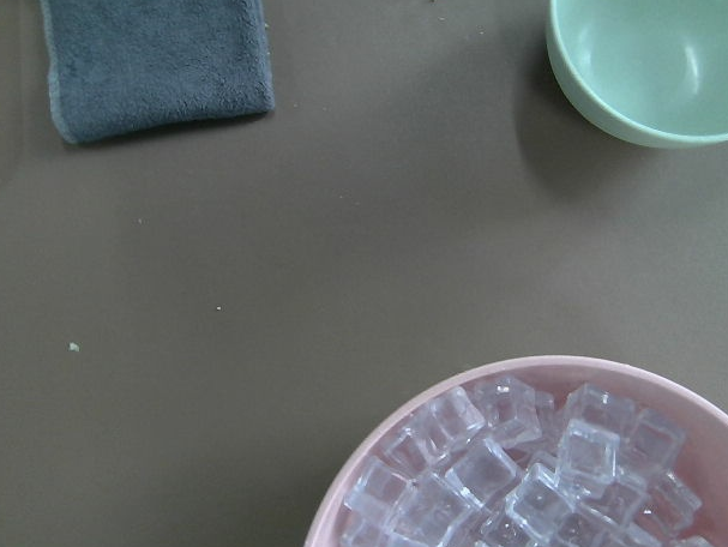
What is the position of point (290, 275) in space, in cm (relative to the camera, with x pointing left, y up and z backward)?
(4.1, -0.1, -31.5)

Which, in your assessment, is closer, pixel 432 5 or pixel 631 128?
pixel 631 128

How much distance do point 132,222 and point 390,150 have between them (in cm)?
15.4

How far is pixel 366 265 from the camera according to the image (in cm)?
31.4

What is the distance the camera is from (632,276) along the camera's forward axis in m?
0.308

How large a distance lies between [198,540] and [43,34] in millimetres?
307

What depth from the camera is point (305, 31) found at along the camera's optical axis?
1.078 feet

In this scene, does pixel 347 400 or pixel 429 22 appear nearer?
pixel 347 400

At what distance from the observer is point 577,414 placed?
23.7cm

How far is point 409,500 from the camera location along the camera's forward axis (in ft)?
0.792

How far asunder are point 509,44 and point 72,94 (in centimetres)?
25.1

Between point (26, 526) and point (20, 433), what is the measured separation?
0.164 ft

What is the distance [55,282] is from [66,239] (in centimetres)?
2.5

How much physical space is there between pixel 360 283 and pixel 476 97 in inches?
5.02

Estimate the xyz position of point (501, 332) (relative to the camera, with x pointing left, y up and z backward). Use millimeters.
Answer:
(-77, -33, -307)

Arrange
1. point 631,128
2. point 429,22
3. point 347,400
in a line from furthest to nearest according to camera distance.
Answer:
point 429,22 → point 347,400 → point 631,128

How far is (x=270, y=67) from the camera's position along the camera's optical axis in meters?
0.327

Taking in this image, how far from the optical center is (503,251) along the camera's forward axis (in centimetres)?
31.2

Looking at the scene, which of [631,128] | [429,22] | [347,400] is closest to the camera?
[631,128]

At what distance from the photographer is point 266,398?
0.308 m

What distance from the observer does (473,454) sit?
23.9 centimetres

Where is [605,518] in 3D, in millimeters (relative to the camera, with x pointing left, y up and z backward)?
(-108, -109, -245)

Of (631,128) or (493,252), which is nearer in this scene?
(631,128)
